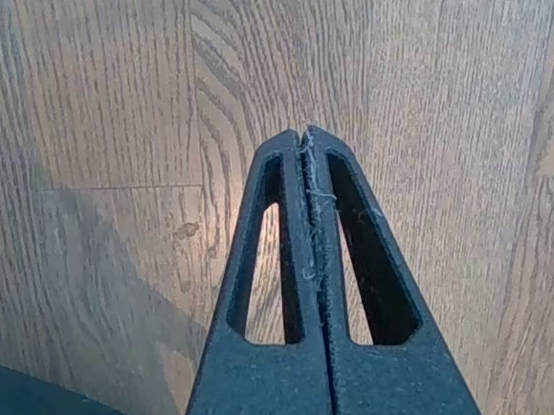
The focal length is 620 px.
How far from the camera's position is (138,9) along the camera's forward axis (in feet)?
1.361

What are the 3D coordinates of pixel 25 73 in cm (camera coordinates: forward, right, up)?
(43.4, -18.3, 9.7)

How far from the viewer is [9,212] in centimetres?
48.5

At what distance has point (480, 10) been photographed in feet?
1.377

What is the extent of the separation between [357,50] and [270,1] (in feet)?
0.229

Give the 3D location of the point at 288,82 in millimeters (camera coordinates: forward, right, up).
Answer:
(440, 8, 90)

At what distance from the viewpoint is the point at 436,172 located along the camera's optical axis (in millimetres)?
473

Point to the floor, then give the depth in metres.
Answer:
(20,18), 0.416 metres

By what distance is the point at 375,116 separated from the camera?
452 mm

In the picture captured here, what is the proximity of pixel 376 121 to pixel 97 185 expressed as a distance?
219mm

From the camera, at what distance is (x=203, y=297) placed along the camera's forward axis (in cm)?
52.6

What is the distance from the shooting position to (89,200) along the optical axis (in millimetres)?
481

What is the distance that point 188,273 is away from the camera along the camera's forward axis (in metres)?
0.513

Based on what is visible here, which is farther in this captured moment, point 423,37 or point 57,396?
point 57,396

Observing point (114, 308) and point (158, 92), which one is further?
point (114, 308)

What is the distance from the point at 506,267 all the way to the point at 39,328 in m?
0.400

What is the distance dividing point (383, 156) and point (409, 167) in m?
0.023
